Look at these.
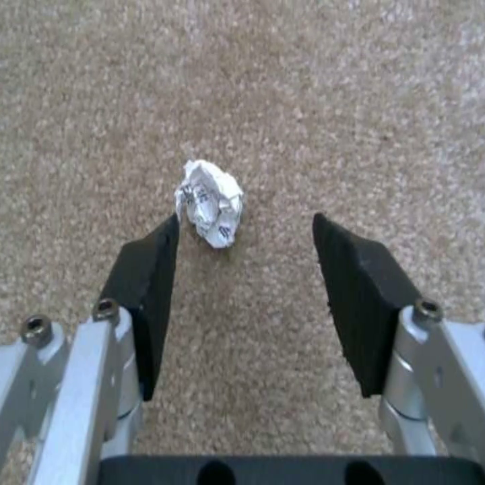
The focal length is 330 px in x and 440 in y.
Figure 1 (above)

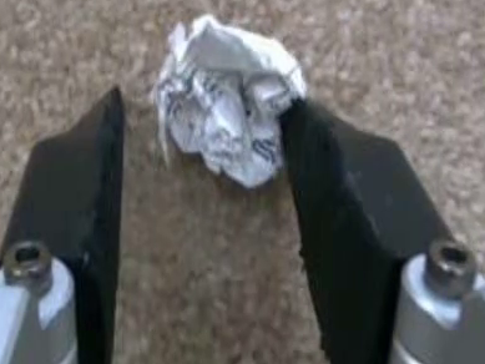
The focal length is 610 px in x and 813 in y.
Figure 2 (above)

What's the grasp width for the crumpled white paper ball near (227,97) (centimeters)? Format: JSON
{"value_cm": 2.8}
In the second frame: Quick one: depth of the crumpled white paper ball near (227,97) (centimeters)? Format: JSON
{"value_cm": 13.1}
